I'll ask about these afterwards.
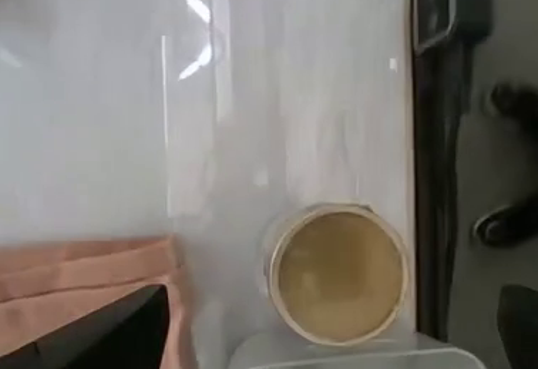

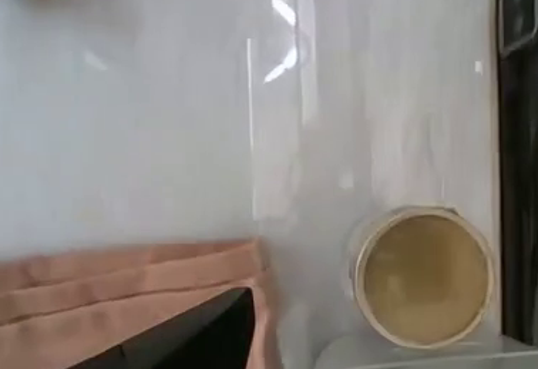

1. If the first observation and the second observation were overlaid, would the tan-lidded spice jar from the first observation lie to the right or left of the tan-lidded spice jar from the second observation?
left
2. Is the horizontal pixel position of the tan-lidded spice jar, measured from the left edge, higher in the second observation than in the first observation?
yes
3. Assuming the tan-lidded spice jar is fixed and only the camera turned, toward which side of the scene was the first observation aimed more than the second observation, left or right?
right
